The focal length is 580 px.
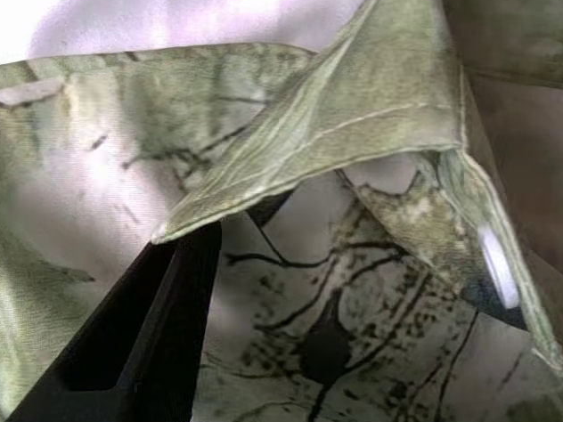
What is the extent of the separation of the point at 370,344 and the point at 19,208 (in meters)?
0.086

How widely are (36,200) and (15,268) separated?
0.016m

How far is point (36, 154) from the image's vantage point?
143 millimetres

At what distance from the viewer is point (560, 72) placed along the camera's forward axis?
16.5 centimetres

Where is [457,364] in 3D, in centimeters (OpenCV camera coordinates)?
(4.5, 4.0, 14.3)

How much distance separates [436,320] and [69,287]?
87 mm

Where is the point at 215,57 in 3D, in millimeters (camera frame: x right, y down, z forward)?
(-16, -39, 153)

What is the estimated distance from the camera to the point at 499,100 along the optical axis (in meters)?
0.160

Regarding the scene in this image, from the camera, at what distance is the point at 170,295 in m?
0.108

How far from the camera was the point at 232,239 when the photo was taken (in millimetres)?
140

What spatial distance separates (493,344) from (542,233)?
35 millimetres

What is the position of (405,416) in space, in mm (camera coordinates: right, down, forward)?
(31, 51, 139)

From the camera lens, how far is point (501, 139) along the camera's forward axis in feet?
0.514

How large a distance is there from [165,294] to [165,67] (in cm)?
6.7

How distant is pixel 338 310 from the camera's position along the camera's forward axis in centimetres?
14.3

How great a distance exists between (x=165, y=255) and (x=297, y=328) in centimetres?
4.0

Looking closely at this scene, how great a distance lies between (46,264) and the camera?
0.446 ft

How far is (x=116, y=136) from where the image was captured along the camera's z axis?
0.146 m
